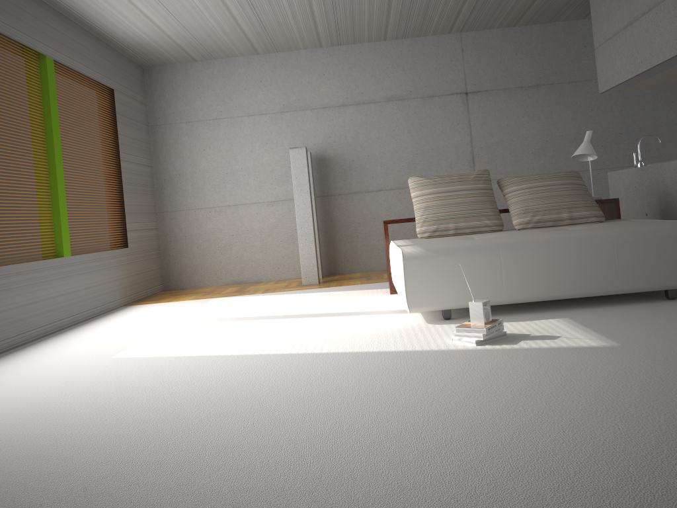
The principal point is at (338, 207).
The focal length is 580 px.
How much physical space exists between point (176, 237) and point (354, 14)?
3844mm

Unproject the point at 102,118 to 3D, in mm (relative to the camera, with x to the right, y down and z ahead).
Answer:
(-2922, -1094, 7226)

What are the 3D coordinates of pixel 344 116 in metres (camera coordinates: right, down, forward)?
(0.08, -1.25, 8.08)

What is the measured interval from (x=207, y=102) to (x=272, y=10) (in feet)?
6.98

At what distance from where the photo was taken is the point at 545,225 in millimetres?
5163

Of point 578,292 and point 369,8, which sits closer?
point 578,292

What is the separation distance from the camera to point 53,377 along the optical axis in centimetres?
353

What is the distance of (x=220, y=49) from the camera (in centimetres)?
775

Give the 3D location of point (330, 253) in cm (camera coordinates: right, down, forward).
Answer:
(-10, 63, 806)

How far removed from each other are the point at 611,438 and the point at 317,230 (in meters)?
5.96

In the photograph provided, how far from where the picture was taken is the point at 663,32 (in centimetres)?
550

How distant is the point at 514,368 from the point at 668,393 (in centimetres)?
69

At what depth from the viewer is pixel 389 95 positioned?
8052 millimetres

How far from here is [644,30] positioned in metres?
5.85

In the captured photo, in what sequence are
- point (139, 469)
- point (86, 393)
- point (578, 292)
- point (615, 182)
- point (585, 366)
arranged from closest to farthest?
point (139, 469) < point (585, 366) < point (86, 393) < point (578, 292) < point (615, 182)

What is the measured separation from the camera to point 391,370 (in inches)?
116

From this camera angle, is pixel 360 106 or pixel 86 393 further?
pixel 360 106

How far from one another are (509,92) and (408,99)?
137 centimetres

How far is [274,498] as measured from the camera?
1710mm

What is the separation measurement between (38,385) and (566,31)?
7.50 metres

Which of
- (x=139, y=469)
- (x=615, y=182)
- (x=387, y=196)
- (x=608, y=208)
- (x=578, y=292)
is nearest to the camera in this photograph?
(x=139, y=469)

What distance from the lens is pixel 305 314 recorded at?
4.94 m

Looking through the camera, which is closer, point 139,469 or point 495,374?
point 139,469
